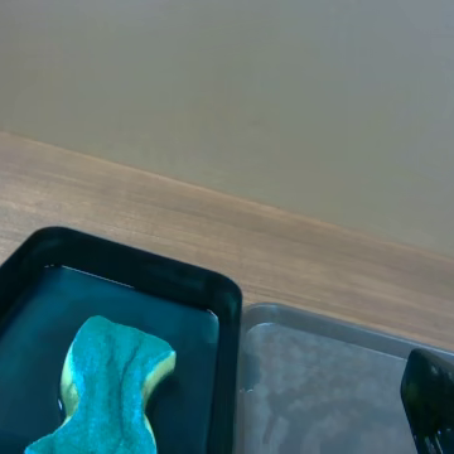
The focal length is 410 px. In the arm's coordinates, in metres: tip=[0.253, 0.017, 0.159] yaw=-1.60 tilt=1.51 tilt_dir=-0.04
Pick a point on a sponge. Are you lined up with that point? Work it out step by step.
Sponge: pixel (105, 397)
Where the gripper would land if lowered straight down: below the image
Offset right in the image ~ -0.019 m
Offset up in the image ~ 0.092 m
Image right, in the arm's axes = (cos(yaw), sin(yaw)) = (cos(-1.60), sin(-1.60)) = (-0.029, -1.000)
Image up, in the arm's axes = (-sin(yaw), cos(yaw)) = (1.000, -0.029)
Move = offset right * image right + offset up * image up = -0.019 * (-0.029, -1.000) + 0.092 * (1.000, -0.029) = (0.093, 0.016) m
Target = tip + move = (0.253, 0.017) + (0.093, 0.016) = (0.346, 0.033) m
Length of the move = sqrt(0.093**2 + 0.016**2) = 0.094 m
Lined up (within 0.02 m)? 0.094 >= 0.02, so no
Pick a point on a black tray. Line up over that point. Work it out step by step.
Black tray: pixel (136, 257)
Where the gripper would land if lowered straight down: below the image
Offset right in the image ~ -0.021 m
Offset up in the image ~ 0.233 m
Image right, in the arm's axes = (cos(yaw), sin(yaw)) = (cos(-1.60), sin(-1.60)) = (-0.029, -1.000)
Image up, in the arm's axes = (-sin(yaw), cos(yaw)) = (1.000, -0.029)
Move = offset right * image right + offset up * image up = -0.021 * (-0.029, -1.000) + 0.233 * (1.000, -0.029) = (0.234, 0.014) m
Target = tip + move = (0.253, 0.017) + (0.234, 0.014) = (0.487, 0.031) m
Length of the move = sqrt(0.234**2 + 0.014**2) = 0.234 m
Lined up before the move (within 0.02 m)? 0.234 >= 0.02, so no
